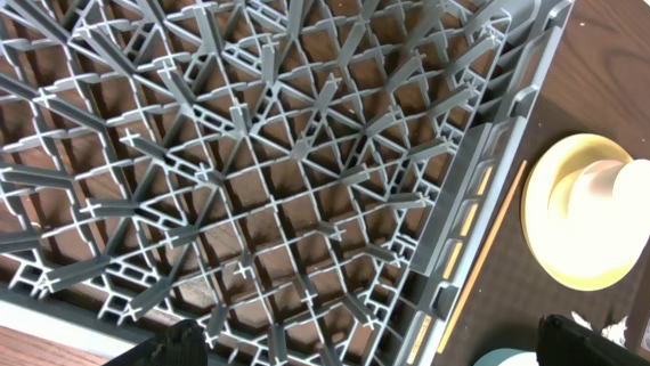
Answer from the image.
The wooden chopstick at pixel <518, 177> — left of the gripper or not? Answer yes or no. No.
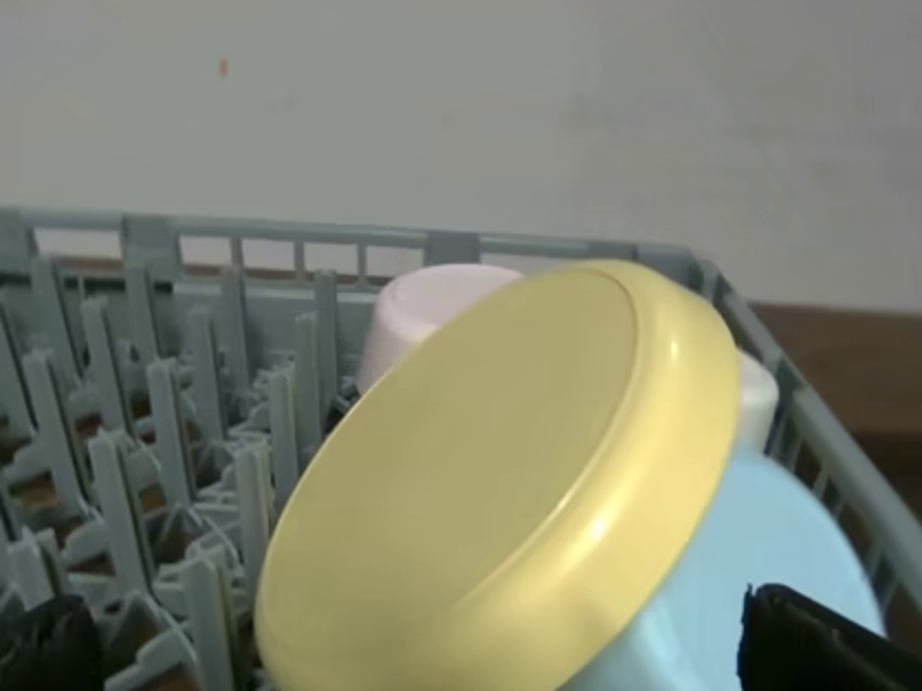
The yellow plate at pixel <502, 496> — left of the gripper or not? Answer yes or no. No.
